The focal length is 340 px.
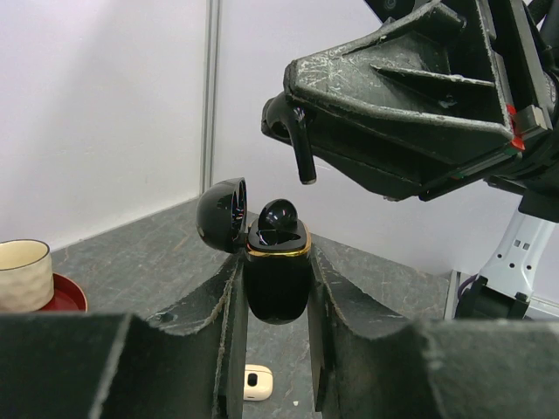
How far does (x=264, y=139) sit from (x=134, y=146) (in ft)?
1.068

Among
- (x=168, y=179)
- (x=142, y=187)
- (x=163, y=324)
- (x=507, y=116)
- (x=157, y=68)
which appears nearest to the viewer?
(x=163, y=324)

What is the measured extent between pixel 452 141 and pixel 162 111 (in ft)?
2.773

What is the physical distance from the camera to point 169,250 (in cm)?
72.6

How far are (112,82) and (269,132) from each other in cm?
73.0

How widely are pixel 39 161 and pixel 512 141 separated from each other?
0.745 m

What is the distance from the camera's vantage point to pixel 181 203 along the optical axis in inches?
37.93

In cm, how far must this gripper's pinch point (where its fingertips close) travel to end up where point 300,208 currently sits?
78.1

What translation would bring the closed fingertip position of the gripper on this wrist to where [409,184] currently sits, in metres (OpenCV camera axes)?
(0.058, -0.031, 0.004)

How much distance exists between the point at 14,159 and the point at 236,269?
2.204 ft

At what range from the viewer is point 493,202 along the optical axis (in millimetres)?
708

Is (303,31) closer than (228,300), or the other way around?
(228,300)

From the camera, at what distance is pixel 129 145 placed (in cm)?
79.5

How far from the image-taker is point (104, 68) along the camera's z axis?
2.258 feet

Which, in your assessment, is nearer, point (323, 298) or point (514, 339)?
point (514, 339)

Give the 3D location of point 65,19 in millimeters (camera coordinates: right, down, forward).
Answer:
(-390, -340, 601)

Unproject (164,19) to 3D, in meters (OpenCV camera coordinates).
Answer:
(-0.275, -0.440, 0.779)

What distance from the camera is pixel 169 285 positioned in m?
0.615

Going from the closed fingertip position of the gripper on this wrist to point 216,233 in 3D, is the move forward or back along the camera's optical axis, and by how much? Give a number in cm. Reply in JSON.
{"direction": "back", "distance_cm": 3.8}

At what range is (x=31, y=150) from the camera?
615 millimetres

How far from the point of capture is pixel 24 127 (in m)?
0.596

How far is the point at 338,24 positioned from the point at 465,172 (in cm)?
73.7

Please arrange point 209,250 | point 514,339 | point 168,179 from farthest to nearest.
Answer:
1. point 168,179
2. point 209,250
3. point 514,339

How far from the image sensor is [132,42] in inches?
28.55

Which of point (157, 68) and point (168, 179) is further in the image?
point (168, 179)

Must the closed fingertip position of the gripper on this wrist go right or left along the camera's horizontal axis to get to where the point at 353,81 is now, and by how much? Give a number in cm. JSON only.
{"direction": "right", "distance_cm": 2.5}

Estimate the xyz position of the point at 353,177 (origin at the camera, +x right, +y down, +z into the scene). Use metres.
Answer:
(0.030, -0.015, 0.151)
